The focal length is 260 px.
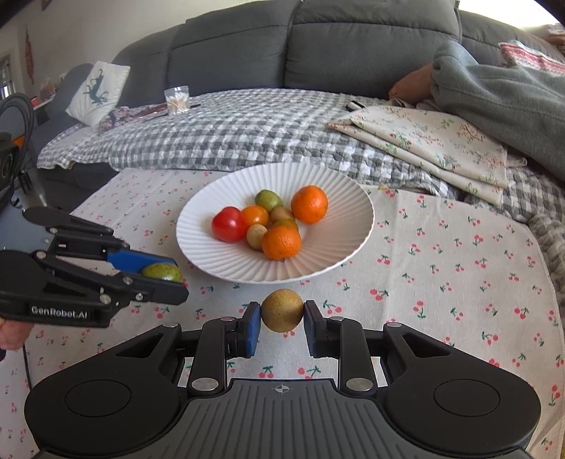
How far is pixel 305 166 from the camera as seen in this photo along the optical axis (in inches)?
13.84

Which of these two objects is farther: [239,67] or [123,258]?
[239,67]

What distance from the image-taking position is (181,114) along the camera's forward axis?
1.986ft

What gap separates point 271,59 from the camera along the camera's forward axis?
78.4 cm

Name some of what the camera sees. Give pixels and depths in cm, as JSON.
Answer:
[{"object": "white ribbed plate", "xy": [338, 225], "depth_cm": 27.9}, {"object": "tan round fruit", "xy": [281, 310], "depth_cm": 13.1}]

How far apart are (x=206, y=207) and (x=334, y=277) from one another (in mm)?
176

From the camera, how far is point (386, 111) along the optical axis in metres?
0.474

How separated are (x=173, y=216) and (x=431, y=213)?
0.355 metres

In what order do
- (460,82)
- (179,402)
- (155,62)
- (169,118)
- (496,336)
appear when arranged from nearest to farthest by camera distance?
1. (179,402)
2. (496,336)
3. (460,82)
4. (169,118)
5. (155,62)

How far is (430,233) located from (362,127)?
205 millimetres

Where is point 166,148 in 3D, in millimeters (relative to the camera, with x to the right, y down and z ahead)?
(-244, -200, 486)

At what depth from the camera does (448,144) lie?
378mm

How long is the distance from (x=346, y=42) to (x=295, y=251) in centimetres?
78.3

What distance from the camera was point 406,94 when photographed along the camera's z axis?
544mm

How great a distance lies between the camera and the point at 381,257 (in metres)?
0.269

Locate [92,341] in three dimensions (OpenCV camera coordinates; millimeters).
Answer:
(-201, 102, 209)

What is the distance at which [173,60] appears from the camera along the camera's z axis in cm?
92.2

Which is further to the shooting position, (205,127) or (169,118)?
(169,118)
